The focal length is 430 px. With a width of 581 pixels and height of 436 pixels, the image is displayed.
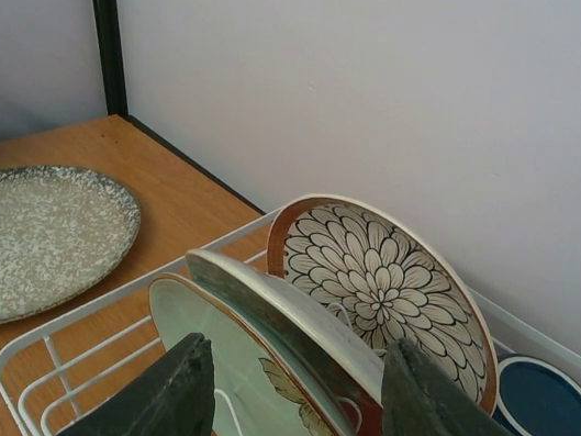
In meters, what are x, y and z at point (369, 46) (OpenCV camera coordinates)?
(0.074, -0.160, 0.396)

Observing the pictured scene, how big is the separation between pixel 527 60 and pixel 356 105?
16.5cm

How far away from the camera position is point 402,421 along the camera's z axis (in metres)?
0.081

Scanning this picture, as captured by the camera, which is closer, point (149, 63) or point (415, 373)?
point (415, 373)

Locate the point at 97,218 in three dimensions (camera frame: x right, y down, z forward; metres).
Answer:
(-0.238, 0.000, 0.532)

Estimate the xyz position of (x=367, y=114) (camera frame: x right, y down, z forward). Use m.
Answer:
(0.077, -0.104, 0.427)

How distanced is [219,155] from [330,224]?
35.5 centimetres

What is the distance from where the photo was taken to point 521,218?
0.356 meters

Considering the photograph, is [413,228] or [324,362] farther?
[413,228]

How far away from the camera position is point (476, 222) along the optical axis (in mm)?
388

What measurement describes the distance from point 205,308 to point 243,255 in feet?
0.921

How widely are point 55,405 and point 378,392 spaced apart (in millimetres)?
251

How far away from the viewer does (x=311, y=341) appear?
0.633ft

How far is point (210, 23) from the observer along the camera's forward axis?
0.548 meters

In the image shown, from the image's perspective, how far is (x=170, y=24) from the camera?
0.612 metres

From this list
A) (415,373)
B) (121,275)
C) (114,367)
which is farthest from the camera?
(121,275)

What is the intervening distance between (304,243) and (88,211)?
0.323m

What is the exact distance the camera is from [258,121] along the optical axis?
55.2 cm

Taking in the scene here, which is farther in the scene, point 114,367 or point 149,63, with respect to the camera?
point 149,63

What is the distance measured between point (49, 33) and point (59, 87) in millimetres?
88

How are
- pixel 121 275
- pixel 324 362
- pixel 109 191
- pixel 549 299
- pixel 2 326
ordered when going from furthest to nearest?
pixel 109 191 → pixel 121 275 → pixel 2 326 → pixel 549 299 → pixel 324 362

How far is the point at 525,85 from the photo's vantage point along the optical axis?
0.315 metres

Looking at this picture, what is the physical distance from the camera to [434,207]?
1.354 feet
